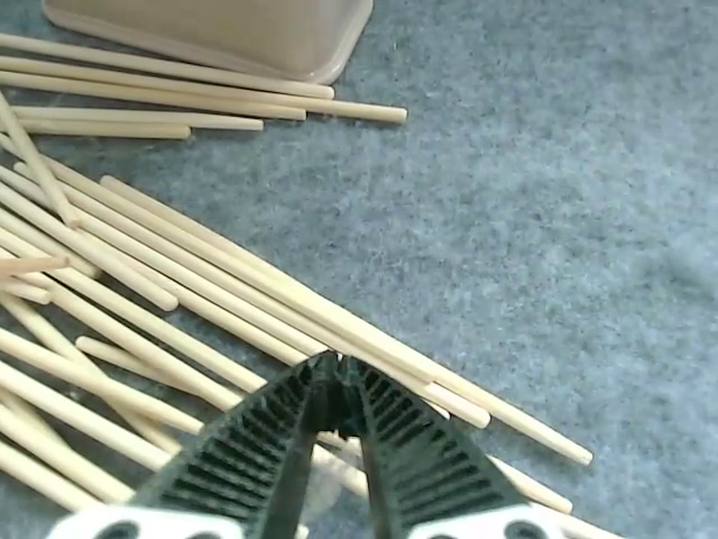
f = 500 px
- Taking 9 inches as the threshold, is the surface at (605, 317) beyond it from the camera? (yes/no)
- no
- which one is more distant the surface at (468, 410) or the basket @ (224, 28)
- the basket @ (224, 28)
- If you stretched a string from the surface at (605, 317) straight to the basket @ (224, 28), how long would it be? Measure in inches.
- 7.1 inches
